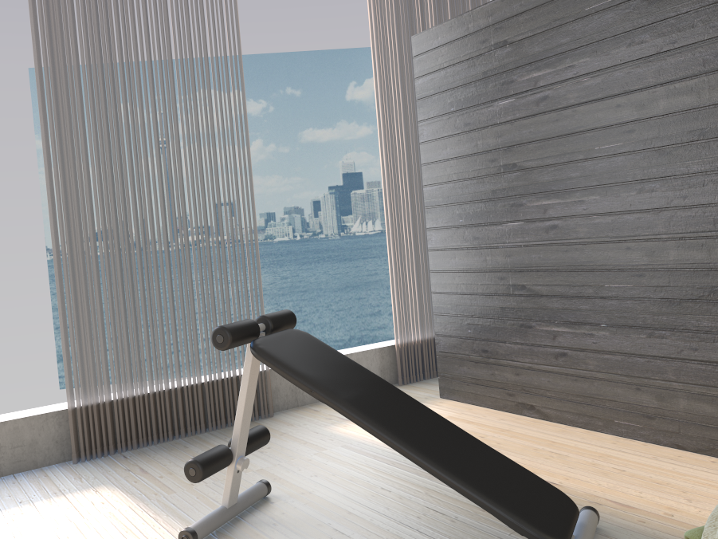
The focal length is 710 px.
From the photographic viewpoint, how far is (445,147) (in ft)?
13.1

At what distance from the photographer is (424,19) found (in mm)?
4789

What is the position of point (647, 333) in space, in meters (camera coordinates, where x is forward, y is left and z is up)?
(3.03, -1.24, -0.28)

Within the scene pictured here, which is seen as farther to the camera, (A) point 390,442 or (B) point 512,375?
(B) point 512,375

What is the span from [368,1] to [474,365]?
2.40 m

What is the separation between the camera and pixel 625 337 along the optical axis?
10.3 feet

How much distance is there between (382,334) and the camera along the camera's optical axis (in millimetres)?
33683

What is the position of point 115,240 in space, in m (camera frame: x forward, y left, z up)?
(3.61, 1.24, 0.15)

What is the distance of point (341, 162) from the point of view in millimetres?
33203

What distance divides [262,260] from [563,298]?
30218 millimetres

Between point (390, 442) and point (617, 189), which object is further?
point (617, 189)

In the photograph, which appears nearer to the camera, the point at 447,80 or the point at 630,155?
the point at 630,155

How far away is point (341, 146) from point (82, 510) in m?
31.1

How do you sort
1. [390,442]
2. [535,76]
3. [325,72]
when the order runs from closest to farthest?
[390,442] < [535,76] < [325,72]

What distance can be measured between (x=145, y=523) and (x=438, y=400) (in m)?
1.98

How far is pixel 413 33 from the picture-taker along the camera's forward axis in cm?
472

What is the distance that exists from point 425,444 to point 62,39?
8.92 feet

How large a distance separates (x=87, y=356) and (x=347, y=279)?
2991 cm

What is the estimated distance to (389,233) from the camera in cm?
459

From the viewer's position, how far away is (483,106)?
3701 millimetres

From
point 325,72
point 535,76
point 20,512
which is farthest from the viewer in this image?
point 325,72

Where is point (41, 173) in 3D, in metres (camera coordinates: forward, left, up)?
(32.20, 14.44, 4.37)

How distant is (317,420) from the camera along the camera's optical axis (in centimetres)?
394
